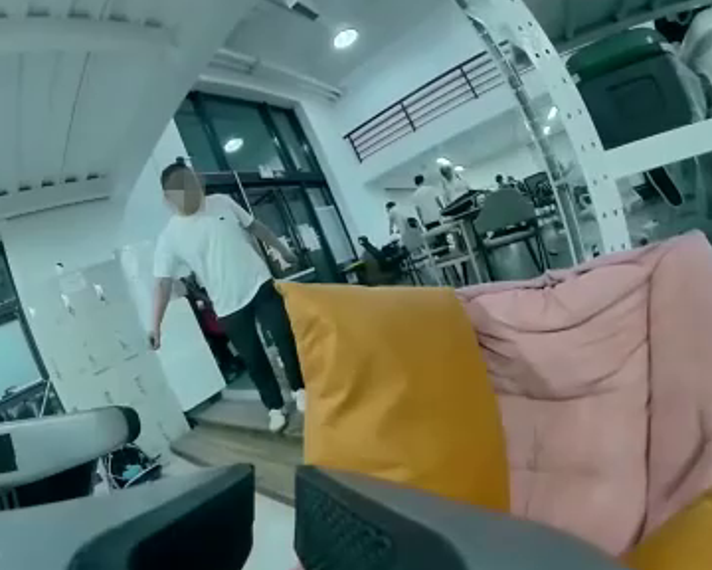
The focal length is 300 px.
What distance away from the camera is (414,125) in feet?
18.405

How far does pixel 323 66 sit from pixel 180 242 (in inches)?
213.32

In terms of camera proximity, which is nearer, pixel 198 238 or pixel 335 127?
pixel 198 238

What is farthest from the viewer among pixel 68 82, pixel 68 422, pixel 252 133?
pixel 252 133

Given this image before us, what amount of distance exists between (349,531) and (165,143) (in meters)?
4.227

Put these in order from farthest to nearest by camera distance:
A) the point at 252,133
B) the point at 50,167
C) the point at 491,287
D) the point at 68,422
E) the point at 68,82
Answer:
the point at 252,133 → the point at 50,167 → the point at 68,82 → the point at 491,287 → the point at 68,422

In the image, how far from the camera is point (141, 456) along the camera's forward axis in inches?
63.65

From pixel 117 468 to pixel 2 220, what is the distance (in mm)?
2419

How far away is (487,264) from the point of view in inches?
97.60

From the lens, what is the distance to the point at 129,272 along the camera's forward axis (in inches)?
84.53

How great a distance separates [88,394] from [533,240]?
3835 millimetres

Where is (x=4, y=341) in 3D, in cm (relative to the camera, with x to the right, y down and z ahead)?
(-316.2, 41.6, 152.2)

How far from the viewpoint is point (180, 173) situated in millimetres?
1471

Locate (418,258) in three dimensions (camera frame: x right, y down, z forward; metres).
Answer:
(0.779, -0.335, 3.857)

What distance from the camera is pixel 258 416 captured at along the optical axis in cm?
186.4

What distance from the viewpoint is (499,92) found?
185.16 inches

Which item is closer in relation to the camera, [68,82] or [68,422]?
[68,422]

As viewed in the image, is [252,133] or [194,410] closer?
[194,410]

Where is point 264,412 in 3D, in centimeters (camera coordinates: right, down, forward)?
(-61.8, 89.7, 190.2)

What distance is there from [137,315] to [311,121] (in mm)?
4961

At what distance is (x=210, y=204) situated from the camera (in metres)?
1.563

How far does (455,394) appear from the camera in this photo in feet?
1.499

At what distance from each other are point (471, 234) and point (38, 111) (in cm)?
332.6
